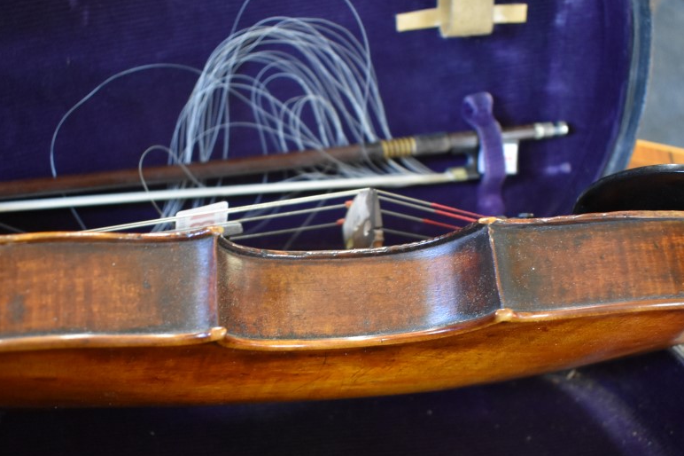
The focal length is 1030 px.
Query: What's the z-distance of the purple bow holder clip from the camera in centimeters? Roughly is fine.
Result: 51 centimetres
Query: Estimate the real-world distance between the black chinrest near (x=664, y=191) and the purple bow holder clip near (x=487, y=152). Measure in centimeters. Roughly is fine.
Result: 10 centimetres
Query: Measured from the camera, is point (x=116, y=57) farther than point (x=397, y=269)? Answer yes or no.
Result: yes
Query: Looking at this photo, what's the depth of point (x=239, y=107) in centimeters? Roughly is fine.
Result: 51 centimetres
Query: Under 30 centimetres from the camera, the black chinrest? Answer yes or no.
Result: no
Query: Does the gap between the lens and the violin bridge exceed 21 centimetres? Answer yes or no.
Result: yes
